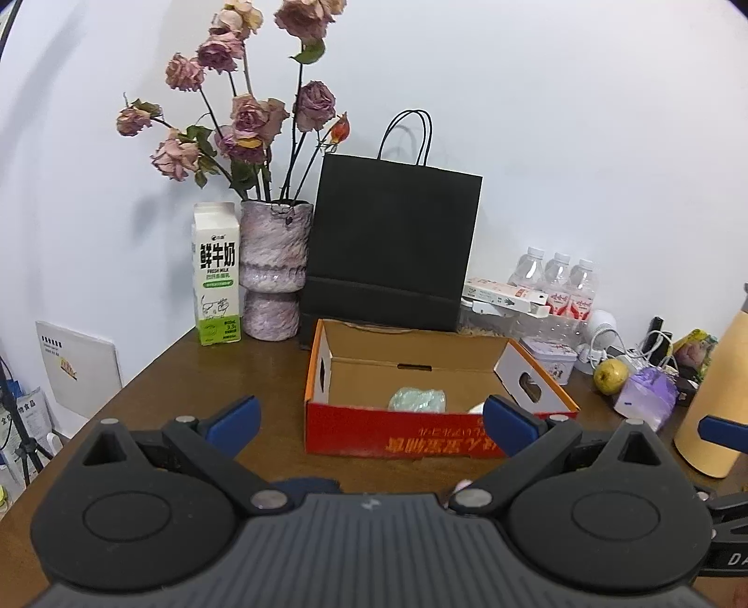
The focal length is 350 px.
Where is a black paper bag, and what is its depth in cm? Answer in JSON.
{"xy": [391, 237], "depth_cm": 53.1}
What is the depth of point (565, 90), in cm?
51.5
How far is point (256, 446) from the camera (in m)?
0.349
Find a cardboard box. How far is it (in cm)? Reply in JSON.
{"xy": [356, 366], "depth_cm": 55.2}
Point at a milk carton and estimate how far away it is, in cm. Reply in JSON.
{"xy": [216, 227], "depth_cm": 49.2}
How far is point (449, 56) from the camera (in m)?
0.515
